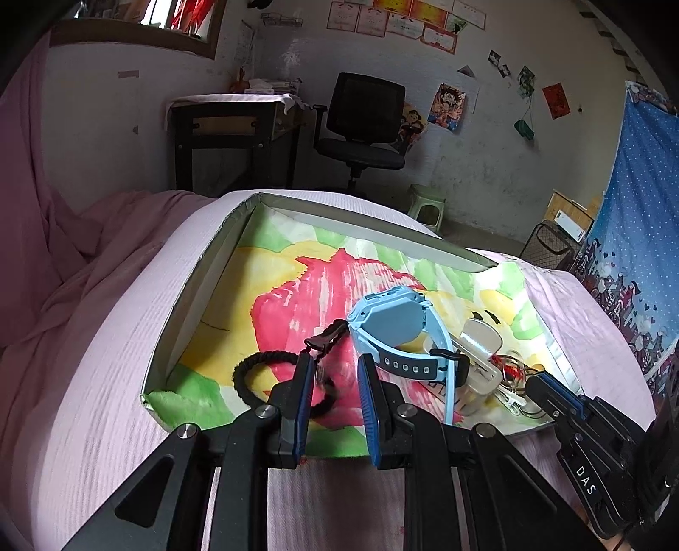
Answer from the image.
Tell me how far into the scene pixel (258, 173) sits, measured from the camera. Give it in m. 0.787
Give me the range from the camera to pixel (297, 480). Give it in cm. 10.3
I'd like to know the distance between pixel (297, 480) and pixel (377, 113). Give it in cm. 178.2
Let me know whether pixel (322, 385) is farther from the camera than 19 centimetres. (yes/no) No
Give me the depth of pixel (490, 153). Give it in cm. 168.9
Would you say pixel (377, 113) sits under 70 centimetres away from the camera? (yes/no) No
